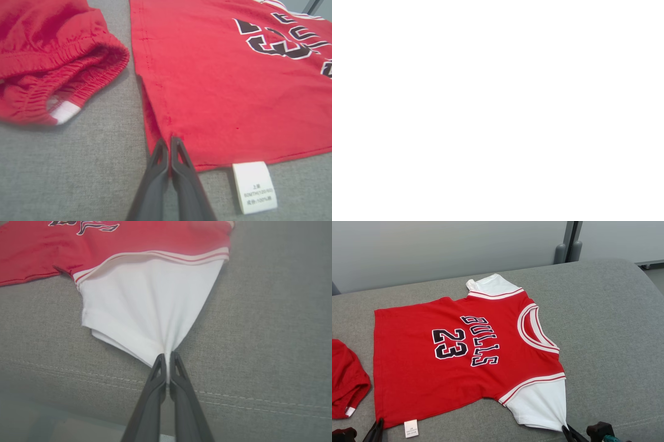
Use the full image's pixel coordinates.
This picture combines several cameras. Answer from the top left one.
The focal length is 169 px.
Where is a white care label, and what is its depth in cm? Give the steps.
Position in the image: (255, 186)
Edges: (250, 162), (259, 211)
Size in pixels = √((259 − 250)² + (211 − 162)²) = 50 px
Real size ≈ 3.2 cm
Depth = focal length × real size / size in pixels = 169 × 3.2 / 50 = 10.8 cm
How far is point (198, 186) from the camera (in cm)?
6.9
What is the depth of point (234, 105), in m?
0.148
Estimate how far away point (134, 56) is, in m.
0.162
